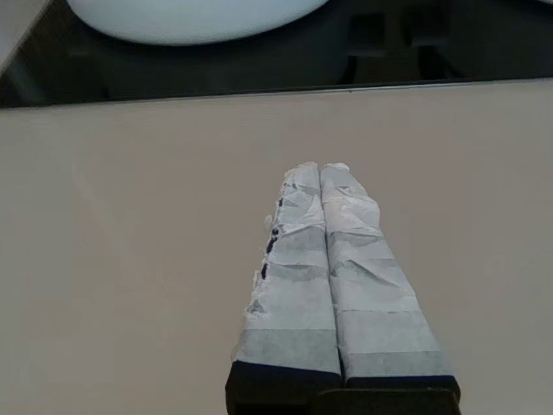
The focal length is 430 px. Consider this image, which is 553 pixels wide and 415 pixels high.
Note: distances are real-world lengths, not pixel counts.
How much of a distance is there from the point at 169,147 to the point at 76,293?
127 millimetres

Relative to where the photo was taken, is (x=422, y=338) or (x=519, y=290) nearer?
(x=422, y=338)

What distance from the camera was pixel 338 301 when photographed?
0.085 metres

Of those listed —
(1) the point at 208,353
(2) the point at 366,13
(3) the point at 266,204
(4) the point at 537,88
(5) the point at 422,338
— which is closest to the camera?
(5) the point at 422,338

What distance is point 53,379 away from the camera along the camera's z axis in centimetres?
23.1

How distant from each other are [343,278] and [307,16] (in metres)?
0.399

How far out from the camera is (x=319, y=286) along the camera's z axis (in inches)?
3.42

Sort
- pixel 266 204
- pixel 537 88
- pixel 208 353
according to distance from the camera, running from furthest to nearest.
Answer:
pixel 537 88 → pixel 266 204 → pixel 208 353

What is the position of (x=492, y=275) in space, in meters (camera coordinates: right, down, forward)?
(0.125, 0.039, 0.246)

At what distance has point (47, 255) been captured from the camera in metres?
0.280

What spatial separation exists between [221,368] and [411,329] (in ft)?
0.559

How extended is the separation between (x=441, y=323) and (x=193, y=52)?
32.1 centimetres

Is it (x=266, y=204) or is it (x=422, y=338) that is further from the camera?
(x=266, y=204)

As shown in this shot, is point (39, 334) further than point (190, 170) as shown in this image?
No

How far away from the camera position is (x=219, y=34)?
0.394 m

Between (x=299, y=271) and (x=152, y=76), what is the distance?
13.60 inches

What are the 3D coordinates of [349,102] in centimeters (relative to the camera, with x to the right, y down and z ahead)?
(5.9, -8.6, 34.8)

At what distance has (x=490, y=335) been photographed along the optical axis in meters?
0.226

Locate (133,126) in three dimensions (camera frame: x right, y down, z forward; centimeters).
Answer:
(-11.6, -6.6, 35.0)

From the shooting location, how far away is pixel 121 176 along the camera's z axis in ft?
1.041

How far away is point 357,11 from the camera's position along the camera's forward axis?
429mm

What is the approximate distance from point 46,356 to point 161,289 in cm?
7.1

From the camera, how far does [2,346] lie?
0.802 feet
